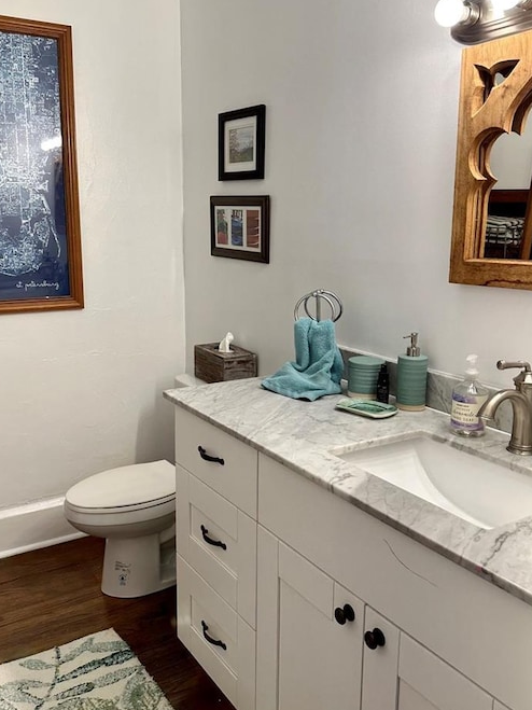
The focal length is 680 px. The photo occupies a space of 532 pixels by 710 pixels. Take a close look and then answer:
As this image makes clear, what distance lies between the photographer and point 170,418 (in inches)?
126

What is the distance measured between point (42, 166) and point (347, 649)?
2139 mm

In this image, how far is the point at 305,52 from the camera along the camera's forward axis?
221cm

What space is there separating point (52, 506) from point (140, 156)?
1.56 metres

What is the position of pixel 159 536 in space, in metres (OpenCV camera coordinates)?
(-0.40, 0.69, 2.58)

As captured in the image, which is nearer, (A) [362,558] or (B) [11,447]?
(A) [362,558]

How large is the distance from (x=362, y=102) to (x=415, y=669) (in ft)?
5.01

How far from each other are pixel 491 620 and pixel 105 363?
2.21 meters

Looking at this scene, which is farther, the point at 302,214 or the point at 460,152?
the point at 302,214

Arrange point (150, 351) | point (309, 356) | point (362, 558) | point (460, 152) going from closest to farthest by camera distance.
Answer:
point (362, 558)
point (460, 152)
point (309, 356)
point (150, 351)

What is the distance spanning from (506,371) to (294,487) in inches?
24.2

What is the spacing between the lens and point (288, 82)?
2.29m

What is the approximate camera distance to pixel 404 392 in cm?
189

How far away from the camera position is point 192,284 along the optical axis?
3.07 m

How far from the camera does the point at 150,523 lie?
2402 millimetres

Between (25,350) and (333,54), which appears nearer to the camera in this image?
(333,54)

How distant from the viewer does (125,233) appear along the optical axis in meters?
2.93

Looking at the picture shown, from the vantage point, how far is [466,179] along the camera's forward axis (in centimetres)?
168

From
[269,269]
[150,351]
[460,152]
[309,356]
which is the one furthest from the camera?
[150,351]

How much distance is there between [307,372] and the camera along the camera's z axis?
6.77ft

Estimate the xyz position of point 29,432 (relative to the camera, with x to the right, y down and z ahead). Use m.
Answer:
(-0.99, 0.33, 2.83)

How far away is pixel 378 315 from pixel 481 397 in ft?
1.54

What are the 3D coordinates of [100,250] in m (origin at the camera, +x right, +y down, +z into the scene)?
(-0.71, -0.45, 2.88)
